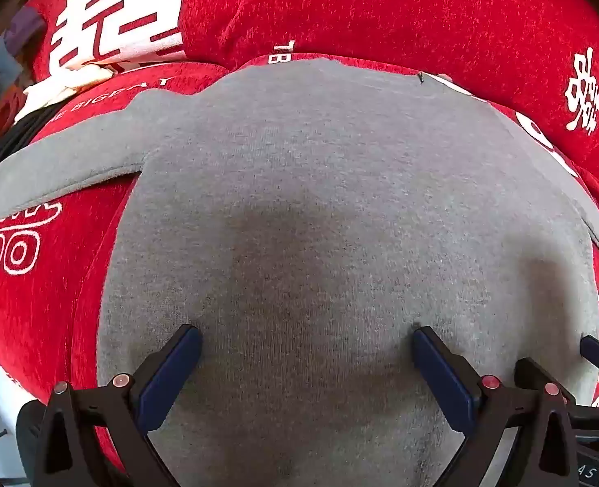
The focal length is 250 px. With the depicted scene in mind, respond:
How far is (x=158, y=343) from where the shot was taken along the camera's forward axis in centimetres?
10.5

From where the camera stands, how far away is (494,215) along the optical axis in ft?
0.464

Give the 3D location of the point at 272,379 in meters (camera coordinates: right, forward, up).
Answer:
(-0.012, 0.100, -0.060)

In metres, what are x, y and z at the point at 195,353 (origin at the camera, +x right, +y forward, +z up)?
(-0.047, 0.099, -0.049)

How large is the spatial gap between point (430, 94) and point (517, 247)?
0.213 meters

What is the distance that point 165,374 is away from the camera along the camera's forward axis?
7.3 cm

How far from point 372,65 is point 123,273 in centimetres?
38.1

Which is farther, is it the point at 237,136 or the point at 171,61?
the point at 171,61

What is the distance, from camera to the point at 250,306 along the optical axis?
0.114 m

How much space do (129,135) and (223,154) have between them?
0.405ft

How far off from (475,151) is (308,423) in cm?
24.5

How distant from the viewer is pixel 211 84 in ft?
1.009

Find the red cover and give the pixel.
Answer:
[425, 25]

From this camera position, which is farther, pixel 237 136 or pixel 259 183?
pixel 237 136

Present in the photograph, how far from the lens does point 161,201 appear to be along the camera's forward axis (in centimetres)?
14.0

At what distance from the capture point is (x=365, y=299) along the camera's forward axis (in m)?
0.116

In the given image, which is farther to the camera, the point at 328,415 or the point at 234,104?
the point at 234,104

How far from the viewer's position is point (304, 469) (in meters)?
0.081
